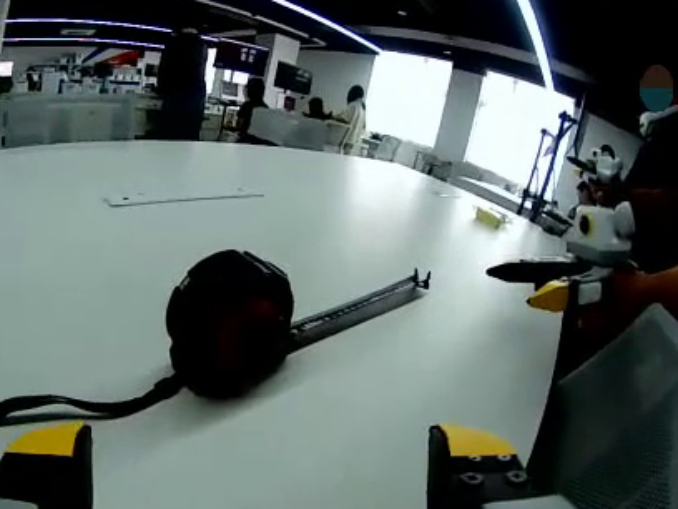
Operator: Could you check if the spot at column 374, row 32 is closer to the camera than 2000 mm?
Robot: no
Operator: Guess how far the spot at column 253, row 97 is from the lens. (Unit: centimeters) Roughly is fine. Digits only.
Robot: 307
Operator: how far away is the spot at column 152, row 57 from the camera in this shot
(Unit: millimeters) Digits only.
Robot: 5196
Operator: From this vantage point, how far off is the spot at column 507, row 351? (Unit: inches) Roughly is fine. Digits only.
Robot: 15
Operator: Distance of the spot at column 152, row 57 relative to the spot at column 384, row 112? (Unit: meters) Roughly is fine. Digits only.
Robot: 4.55
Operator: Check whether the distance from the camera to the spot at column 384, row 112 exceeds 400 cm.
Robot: yes
